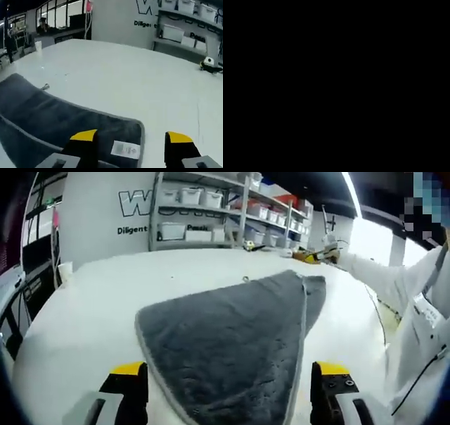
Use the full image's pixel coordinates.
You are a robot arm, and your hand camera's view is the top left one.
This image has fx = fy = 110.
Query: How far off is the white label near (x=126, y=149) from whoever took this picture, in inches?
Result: 7.0
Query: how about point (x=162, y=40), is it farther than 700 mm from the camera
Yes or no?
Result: Yes
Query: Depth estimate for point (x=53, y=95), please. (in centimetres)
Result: 31.5
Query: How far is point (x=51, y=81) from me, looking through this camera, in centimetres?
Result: 38.2
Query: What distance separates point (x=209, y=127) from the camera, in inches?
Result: 7.5
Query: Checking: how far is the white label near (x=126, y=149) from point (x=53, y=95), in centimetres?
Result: 26.7
